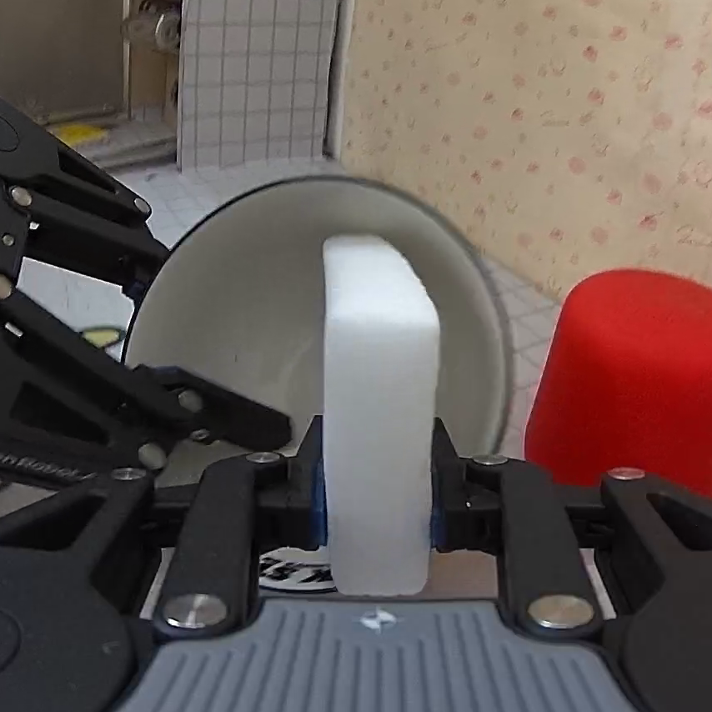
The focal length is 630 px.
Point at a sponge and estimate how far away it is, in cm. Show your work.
Pixel: (381, 323)
Endpoints: (323, 415), (434, 416)
Size in pixels = √((434 - 323)² + (416 - 415)²) = 111 px
Real size ≈ 1.7 cm
Depth = focal length × real size / size in pixels = 630 × 1.7 / 111 = 9.6 cm
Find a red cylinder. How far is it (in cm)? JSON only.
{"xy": [654, 372], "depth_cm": 16.6}
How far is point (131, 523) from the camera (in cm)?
7.4
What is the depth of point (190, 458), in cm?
16.9
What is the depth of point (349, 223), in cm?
18.4
